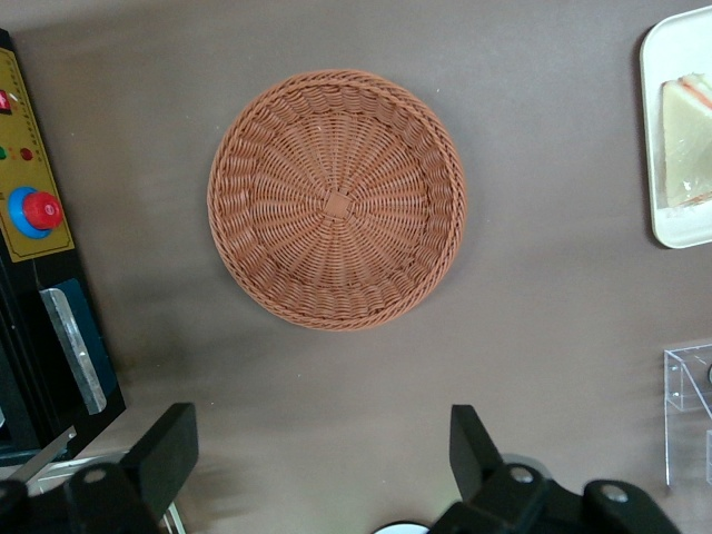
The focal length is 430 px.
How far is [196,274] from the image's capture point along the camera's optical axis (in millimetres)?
570

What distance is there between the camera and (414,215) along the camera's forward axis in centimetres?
52.8

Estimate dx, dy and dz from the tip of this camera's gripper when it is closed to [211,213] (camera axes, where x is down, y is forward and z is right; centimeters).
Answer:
(-12.2, 33.6, -15.8)

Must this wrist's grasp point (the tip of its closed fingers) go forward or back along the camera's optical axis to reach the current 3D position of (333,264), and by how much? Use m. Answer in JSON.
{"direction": "forward", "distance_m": 0.384}

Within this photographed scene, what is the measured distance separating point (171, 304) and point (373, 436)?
34.0 cm

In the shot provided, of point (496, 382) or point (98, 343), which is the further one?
point (496, 382)

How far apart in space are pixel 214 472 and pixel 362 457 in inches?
8.92

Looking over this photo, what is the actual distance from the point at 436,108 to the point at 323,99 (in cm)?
13.5

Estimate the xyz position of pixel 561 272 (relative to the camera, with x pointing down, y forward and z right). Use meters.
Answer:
(-0.001, 0.557, 0.262)

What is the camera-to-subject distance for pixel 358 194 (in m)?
0.523

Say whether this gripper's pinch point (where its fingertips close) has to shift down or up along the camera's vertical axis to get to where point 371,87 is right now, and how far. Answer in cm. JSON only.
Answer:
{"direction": "up", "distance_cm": 24.7}

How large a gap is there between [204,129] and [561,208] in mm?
450

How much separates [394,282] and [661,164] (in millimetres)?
349

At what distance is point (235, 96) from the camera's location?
0.511 meters

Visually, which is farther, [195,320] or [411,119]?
[195,320]

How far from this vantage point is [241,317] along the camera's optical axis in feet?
1.916

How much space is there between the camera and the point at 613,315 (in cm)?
57.0

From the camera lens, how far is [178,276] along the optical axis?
1.874 ft

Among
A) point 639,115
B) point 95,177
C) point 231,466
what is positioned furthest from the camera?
point 231,466

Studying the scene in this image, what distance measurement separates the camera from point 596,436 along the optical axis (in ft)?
2.028

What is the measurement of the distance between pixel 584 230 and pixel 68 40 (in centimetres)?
66.1

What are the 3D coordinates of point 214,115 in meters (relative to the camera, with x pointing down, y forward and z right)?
(-0.190, 0.517, -0.174)

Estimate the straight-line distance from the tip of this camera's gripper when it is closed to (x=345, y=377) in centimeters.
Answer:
45.1

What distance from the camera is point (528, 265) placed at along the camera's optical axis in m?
0.556

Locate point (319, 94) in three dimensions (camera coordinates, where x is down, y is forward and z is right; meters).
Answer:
(-0.195, 0.469, -0.043)

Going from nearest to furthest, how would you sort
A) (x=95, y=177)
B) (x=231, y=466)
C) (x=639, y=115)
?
(x=639, y=115)
(x=95, y=177)
(x=231, y=466)

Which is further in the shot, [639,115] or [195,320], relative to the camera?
[195,320]
